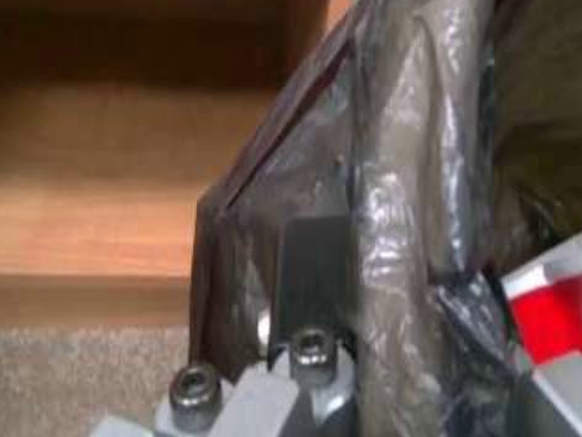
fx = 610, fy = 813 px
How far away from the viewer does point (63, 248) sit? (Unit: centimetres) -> about 50.8 cm
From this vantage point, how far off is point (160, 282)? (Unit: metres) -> about 0.512 m
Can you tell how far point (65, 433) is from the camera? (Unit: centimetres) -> about 49.7 cm
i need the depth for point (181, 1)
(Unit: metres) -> about 0.688 m
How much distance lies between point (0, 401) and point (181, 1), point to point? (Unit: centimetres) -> about 36.6 cm
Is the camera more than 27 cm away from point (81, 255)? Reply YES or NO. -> YES
